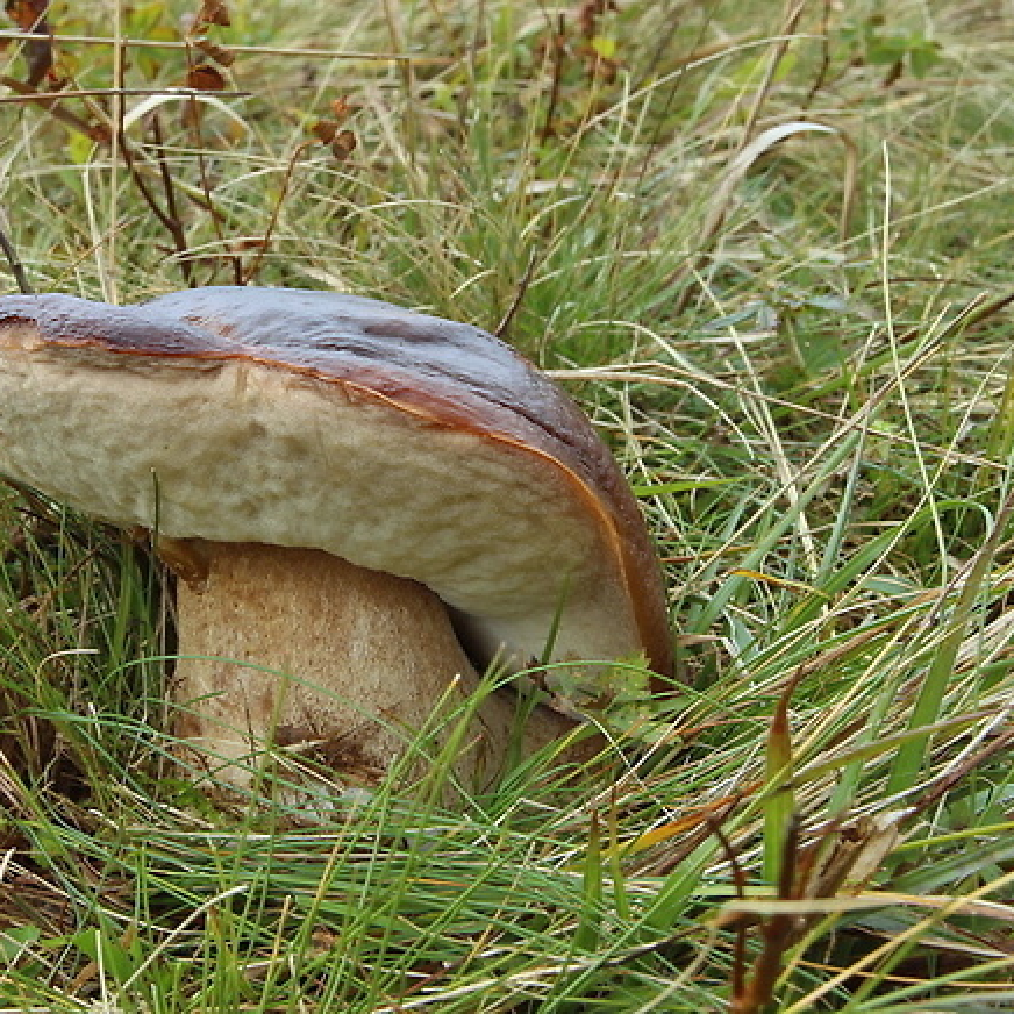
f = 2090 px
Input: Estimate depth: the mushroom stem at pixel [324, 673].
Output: 47.3 cm
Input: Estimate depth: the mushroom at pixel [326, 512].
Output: 43.1 cm
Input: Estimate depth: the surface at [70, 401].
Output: 41.5 cm
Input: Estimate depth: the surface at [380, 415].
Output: 40.3 cm
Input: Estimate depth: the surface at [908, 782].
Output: 41.5 cm
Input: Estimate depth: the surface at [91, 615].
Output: 52.1 cm
